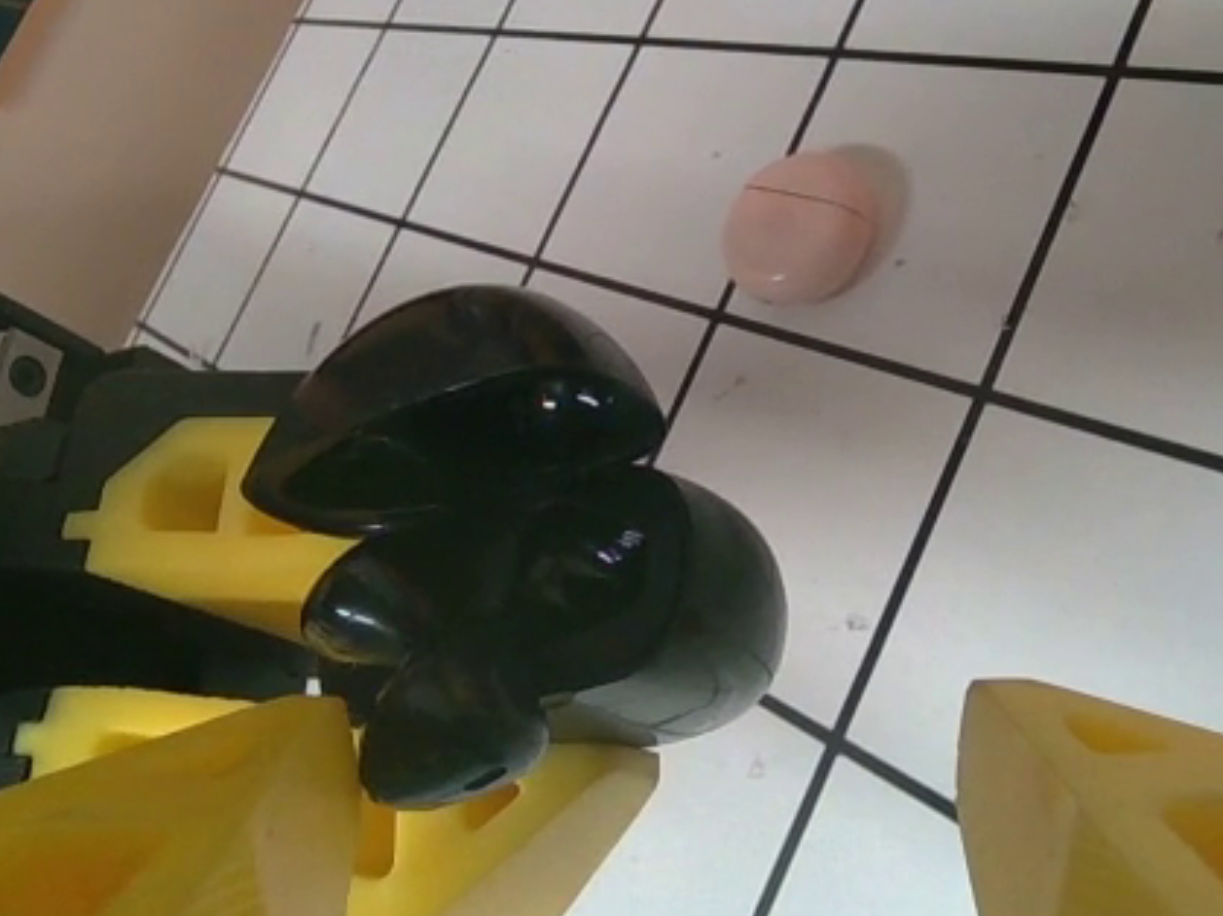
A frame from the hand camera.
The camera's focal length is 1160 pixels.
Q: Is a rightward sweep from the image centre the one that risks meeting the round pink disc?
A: yes
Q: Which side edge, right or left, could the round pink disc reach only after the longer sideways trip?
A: left
